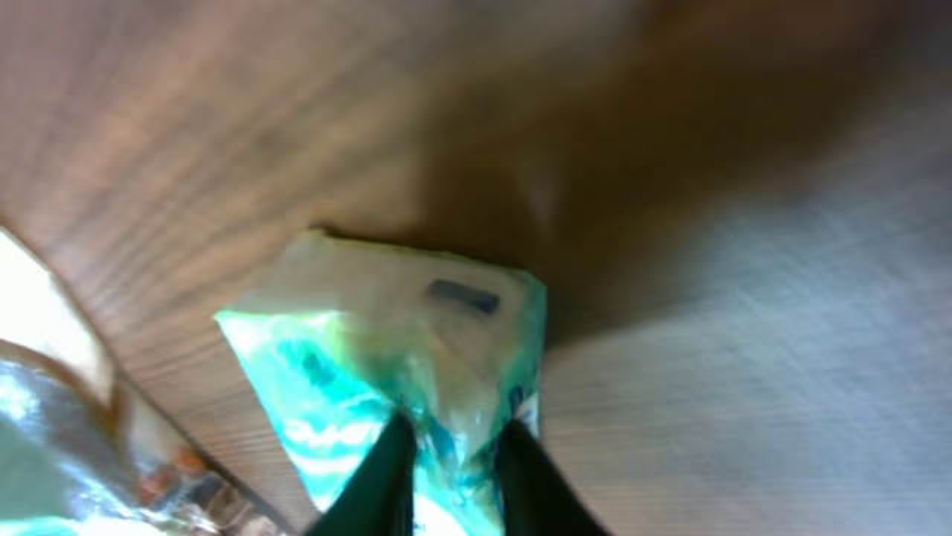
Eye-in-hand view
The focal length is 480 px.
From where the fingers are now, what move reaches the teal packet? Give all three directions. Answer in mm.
15 to the left, 28 up, 3 back
